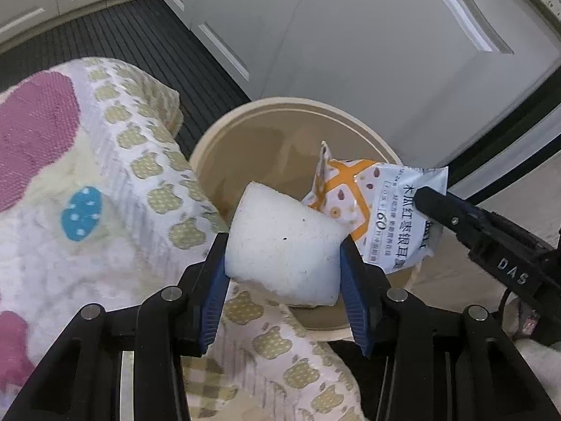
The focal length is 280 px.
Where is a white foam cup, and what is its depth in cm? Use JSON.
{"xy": [282, 246], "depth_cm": 10.7}
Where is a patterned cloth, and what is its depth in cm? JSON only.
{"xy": [59, 196], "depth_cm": 13.7}
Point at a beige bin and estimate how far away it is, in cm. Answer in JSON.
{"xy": [214, 141], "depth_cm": 27.5}
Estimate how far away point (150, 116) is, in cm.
19.0
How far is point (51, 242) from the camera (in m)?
0.123
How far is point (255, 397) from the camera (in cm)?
12.0
